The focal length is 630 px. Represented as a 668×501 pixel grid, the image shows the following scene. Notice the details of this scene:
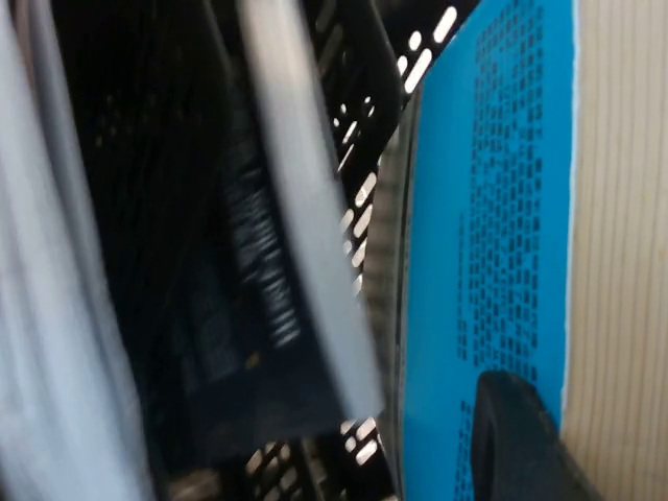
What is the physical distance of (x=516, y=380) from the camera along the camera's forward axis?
105mm

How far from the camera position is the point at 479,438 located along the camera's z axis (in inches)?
4.22

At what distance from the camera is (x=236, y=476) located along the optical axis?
0.45 meters

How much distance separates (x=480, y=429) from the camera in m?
0.11

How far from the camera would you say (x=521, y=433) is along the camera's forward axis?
0.284 ft

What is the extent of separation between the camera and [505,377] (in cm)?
10.7

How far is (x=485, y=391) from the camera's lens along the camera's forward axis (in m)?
0.10

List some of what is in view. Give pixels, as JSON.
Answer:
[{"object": "cyan cover", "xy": [492, 210]}]

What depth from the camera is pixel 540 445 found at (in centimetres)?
8.3
